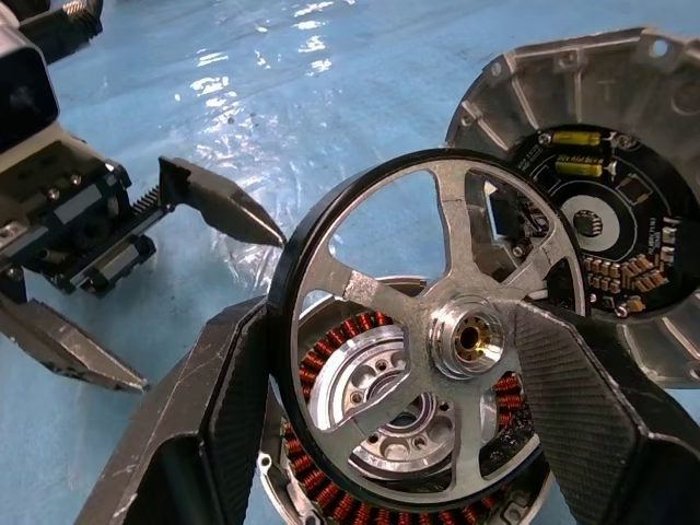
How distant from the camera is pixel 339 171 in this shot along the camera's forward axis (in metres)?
0.283

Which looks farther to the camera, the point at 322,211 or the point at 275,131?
the point at 275,131

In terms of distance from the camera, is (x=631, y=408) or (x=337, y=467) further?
(x=337, y=467)

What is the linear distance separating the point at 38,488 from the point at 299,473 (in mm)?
118

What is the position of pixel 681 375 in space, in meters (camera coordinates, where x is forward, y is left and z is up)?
(0.107, -0.084, -0.028)

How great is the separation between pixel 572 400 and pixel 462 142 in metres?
0.082

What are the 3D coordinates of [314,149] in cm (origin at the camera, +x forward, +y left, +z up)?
(30.6, 2.2, 8.1)

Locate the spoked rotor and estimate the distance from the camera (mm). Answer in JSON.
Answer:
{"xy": [439, 316], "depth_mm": 92}

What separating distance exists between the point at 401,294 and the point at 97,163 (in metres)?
0.154

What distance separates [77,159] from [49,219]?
27 mm

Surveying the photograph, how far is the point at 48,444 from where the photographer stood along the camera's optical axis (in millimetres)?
187

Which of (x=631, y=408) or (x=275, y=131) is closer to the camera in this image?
(x=631, y=408)

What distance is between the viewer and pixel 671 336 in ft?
0.351

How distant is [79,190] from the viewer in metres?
0.175

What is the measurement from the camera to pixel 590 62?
99 mm

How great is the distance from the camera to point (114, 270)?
20.2 cm

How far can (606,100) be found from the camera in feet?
0.332

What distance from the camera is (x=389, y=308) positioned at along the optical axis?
0.091 m
